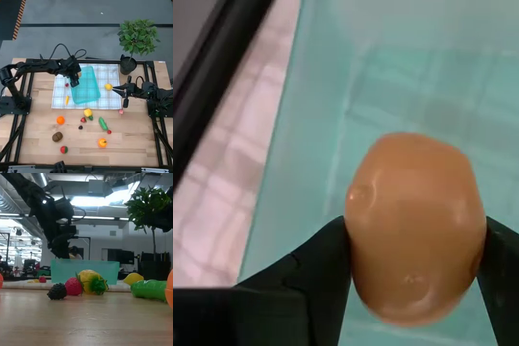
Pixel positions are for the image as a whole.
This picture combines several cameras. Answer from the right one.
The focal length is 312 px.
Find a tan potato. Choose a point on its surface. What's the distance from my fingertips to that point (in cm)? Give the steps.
Where the fingertips would meet: at (415, 230), depth: about 11.0 cm
Tan potato: at (412, 226), depth: about 8.5 cm
Forward = object depth - fingertip depth = 8.5 - 11.0 = -2.5 cm
Right of the fingertips: about -0.3 cm
Down from the fingertips: about -0.5 cm
Straight-line distance = sqrt(forward^2 + right^2 + down^2) = sqrt((-2.5)^2 + (-0.3)^2 + (-0.5)^2) = 2.6 cm
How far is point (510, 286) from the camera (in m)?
0.075
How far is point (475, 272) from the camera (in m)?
0.092
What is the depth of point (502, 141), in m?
0.180
